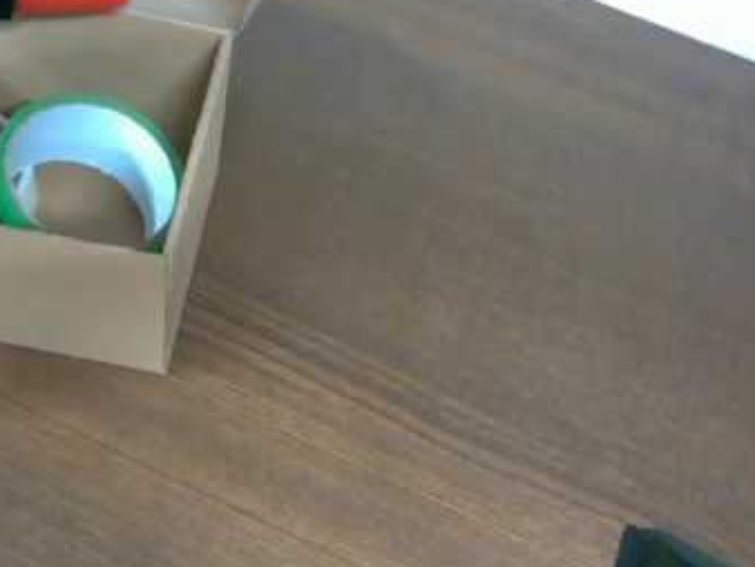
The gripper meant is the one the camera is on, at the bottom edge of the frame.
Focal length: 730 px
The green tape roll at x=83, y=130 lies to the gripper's left.
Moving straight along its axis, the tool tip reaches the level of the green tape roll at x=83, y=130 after 11.3 inches.
